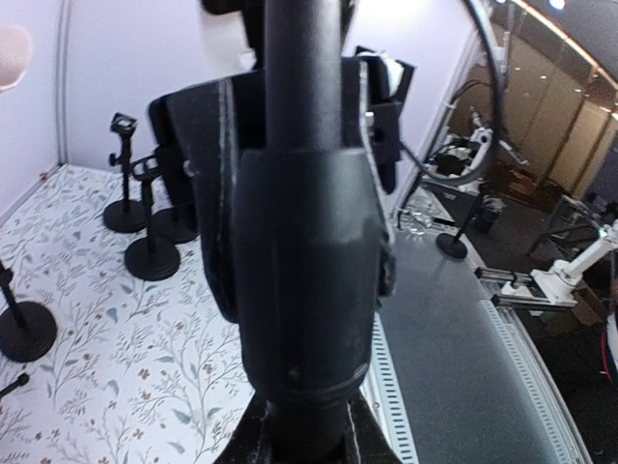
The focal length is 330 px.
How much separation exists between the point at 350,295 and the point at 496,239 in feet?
11.456

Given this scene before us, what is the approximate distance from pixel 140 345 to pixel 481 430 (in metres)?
0.588

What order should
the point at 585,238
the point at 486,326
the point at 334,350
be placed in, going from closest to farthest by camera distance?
the point at 334,350, the point at 486,326, the point at 585,238

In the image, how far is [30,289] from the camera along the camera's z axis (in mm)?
427

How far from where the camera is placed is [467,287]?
2.631 feet

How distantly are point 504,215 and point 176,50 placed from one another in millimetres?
4065

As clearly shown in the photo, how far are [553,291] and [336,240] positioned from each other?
112.4 cm

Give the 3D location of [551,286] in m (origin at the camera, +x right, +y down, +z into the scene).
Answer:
(0.789, 0.188, 0.845)

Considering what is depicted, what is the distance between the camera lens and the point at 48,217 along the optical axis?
57.5 centimetres

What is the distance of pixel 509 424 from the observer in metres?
0.464

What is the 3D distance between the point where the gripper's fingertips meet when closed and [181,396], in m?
0.390

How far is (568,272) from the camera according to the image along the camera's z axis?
816mm

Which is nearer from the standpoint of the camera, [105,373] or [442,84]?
[105,373]

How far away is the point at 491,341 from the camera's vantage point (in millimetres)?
646

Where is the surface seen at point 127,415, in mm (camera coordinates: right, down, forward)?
(-235, 247, 343)

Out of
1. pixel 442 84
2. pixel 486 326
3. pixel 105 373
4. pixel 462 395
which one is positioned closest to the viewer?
pixel 105 373

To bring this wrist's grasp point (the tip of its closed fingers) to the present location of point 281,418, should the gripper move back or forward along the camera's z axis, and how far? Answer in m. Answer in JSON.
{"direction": "back", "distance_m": 0.034}

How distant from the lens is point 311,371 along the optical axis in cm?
5.5

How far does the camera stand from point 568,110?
3351mm

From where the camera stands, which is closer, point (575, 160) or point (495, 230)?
point (495, 230)

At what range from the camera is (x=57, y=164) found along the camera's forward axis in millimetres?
762

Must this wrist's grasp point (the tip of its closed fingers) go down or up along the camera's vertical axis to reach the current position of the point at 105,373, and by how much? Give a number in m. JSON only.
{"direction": "down", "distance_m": 0.155}

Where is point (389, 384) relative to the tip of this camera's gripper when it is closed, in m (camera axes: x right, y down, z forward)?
(0.140, 0.211, 0.407)

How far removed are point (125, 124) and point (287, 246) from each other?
62.2 cm

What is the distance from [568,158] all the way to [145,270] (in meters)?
5.302

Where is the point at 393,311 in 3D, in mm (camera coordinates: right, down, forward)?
(182, 174, 655)

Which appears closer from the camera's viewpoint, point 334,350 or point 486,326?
point 334,350
